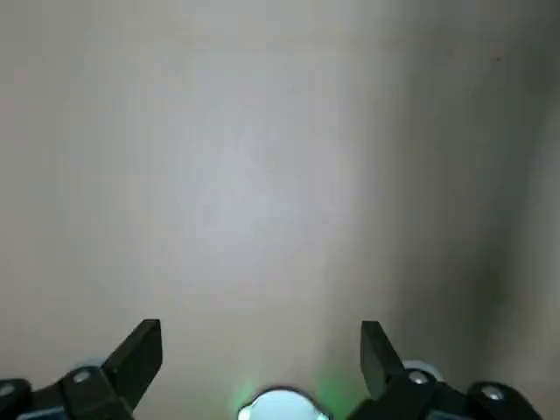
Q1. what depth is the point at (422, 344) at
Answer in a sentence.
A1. Looking through the camera, the point at (422, 344) is about 64.1 cm away.

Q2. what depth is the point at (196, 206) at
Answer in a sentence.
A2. Looking through the camera, the point at (196, 206) is about 59.7 cm away.

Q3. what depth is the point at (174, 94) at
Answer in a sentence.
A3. Looking through the camera, the point at (174, 94) is about 54.4 cm away.

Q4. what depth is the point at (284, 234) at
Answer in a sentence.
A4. Looking through the camera, the point at (284, 234) is about 59.9 cm away.

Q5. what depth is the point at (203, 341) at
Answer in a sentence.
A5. Looking through the camera, the point at (203, 341) is about 68.1 cm away.

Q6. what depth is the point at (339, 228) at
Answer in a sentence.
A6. Looking through the camera, the point at (339, 228) is about 58.7 cm away.

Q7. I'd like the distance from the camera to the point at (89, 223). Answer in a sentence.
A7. Looking through the camera, the point at (89, 223) is about 62.4 cm away.

